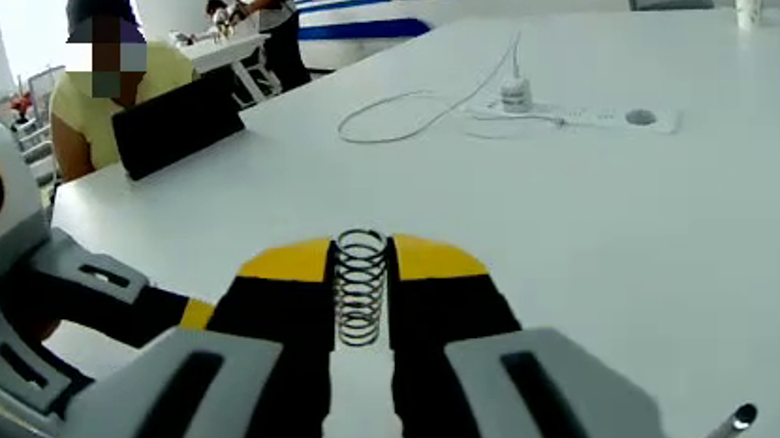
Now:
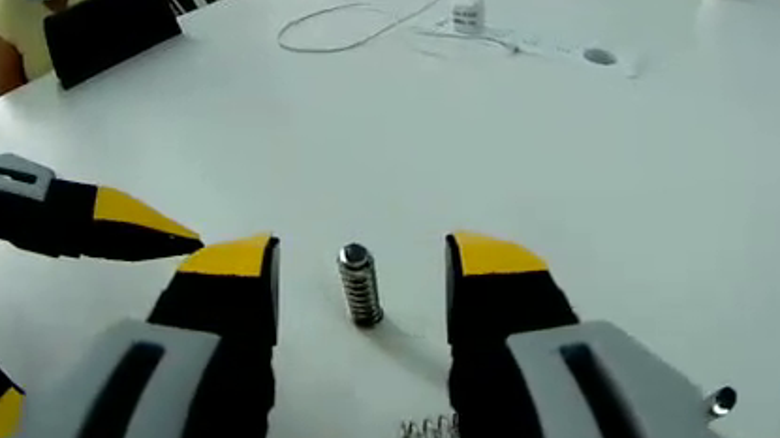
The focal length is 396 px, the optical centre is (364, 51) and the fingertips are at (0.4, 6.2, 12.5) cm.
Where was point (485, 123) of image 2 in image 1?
[536, 197]
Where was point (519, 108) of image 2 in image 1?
[567, 179]
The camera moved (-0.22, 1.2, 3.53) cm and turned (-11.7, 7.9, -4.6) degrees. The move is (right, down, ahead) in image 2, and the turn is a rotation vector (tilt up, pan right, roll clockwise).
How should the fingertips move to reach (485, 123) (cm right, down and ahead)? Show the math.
Same point in image 1: (536, 197)
Lens distortion: too large to triangulate
Depth ≈ 31.0 cm
Right of the camera ≈ 9.9 cm
Down from the camera ≈ 5.9 cm
From the fingertips = (right, down, depth) - fingertips = (9.9, 5.9, 31.0) - (0.4, 6.2, 12.5) = (9.5, -0.3, 18.5) cm
Between the fingers? no
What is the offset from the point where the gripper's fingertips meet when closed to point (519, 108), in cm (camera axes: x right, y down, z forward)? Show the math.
Same point in image 1: (567, 179)
Lens distortion: too large to triangulate
Depth ≈ 32.2 cm
Right of the camera ≈ 13.4 cm
Down from the camera ≈ 4.9 cm
From the fingertips = (right, down, depth) - fingertips = (13.4, 4.9, 32.2) - (0.4, 6.2, 12.5) = (13.0, -1.3, 19.7) cm
Between the fingers? no
